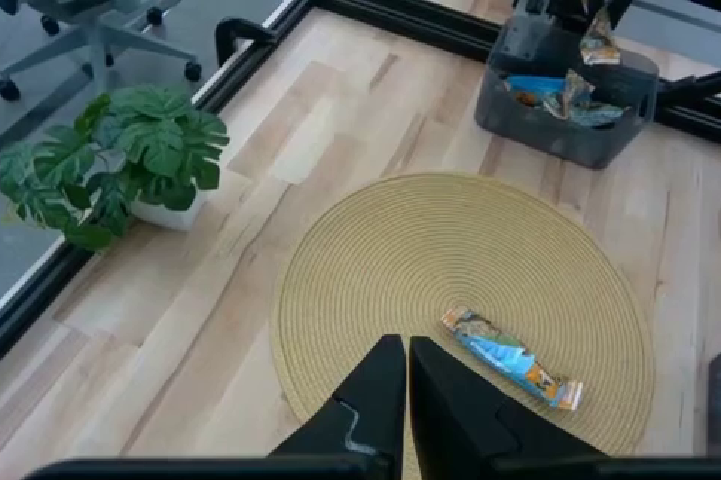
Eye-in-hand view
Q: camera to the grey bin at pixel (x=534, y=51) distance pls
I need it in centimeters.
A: 63.8 cm.
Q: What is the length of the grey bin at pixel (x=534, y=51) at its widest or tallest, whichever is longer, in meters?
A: 0.217 m.
